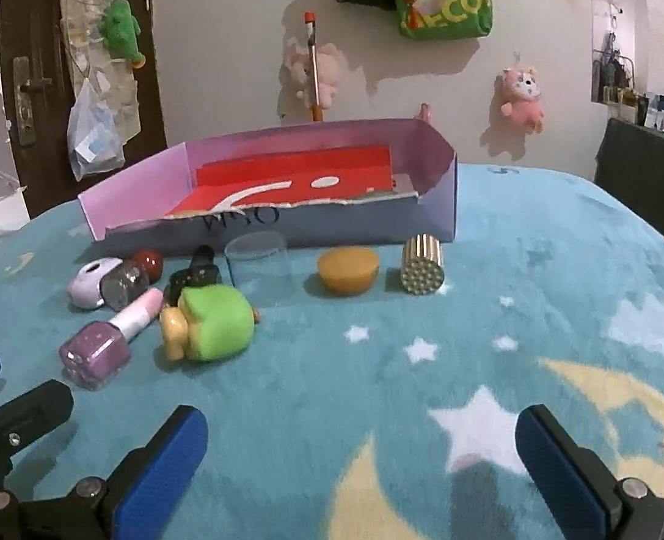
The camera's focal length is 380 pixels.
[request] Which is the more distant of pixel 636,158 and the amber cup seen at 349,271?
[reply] pixel 636,158
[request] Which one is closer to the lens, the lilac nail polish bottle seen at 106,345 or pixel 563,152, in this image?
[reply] the lilac nail polish bottle seen at 106,345
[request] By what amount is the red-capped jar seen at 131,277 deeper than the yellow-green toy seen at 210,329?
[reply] about 2.6 inches
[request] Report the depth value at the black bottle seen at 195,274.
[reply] about 8.6 inches
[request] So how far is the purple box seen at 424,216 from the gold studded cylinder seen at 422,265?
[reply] about 2.4 inches
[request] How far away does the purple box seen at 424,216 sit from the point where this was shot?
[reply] about 9.9 inches
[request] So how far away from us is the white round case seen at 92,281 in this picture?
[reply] about 9.0 inches
